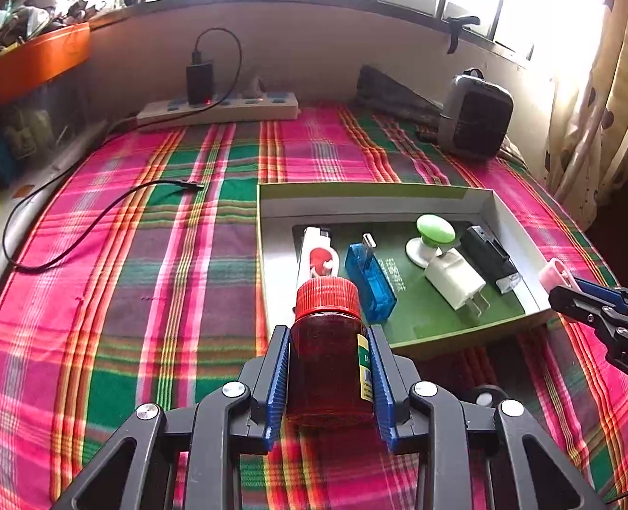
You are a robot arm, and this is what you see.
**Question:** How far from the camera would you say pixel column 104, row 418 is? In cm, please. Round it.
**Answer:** Approximately 12 centimeters

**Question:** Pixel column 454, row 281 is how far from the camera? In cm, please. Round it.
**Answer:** Approximately 19 centimeters

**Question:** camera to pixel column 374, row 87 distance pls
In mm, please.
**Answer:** Approximately 475 millimeters

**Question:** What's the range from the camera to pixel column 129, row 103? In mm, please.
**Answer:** Approximately 423 millimeters

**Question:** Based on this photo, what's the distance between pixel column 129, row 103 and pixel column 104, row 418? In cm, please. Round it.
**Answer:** Approximately 54 centimeters

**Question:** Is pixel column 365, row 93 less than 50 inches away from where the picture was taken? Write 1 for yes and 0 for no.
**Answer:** 1

